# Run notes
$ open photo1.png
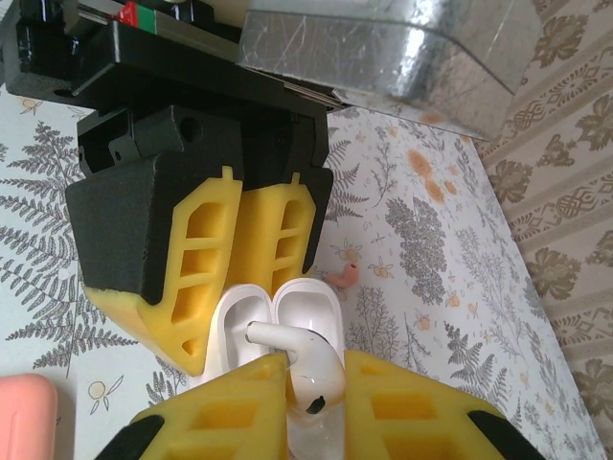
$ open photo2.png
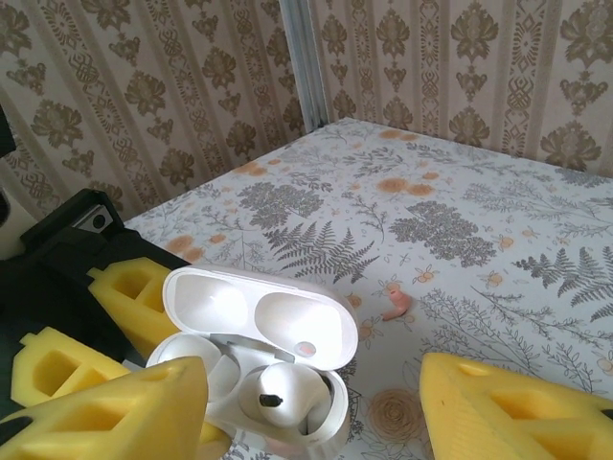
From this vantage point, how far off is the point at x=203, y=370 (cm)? 9.1 cm
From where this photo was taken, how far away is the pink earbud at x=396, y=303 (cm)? 33.8 cm
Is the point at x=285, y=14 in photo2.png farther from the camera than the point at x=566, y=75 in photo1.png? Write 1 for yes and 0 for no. 1
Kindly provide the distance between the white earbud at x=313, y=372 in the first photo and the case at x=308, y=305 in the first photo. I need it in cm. 3.5 cm
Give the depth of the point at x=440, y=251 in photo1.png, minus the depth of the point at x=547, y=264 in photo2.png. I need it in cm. 6.1 cm
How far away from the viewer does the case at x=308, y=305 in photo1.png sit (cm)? 11.8 cm
